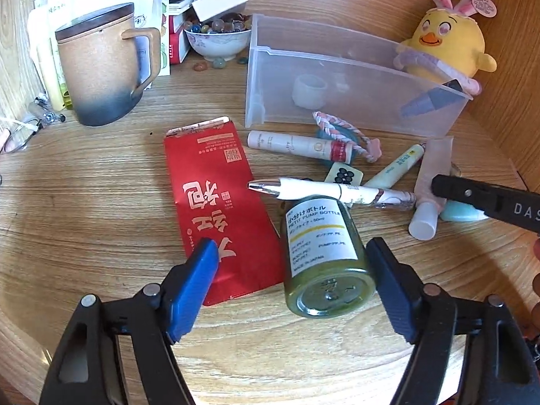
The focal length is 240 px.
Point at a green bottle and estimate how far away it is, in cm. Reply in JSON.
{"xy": [328, 280], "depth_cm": 9.1}
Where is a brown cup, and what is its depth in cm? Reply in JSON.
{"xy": [99, 99], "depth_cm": 16.6}
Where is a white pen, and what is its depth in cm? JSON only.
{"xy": [280, 187], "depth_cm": 12.4}
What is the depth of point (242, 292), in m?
0.109
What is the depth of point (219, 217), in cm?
13.4
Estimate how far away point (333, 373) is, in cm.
9.5
